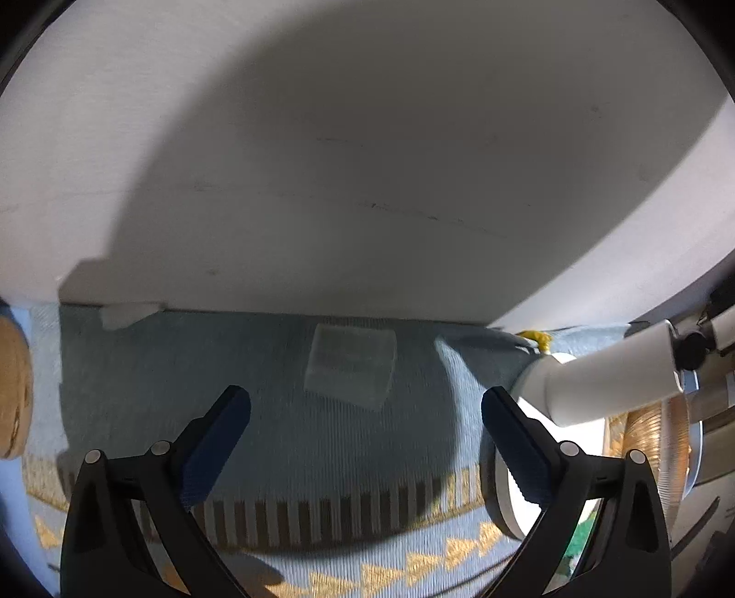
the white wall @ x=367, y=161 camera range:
5.7 cm.
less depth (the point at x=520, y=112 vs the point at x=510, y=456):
The point at x=520, y=112.
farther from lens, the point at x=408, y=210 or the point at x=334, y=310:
The point at x=334, y=310.
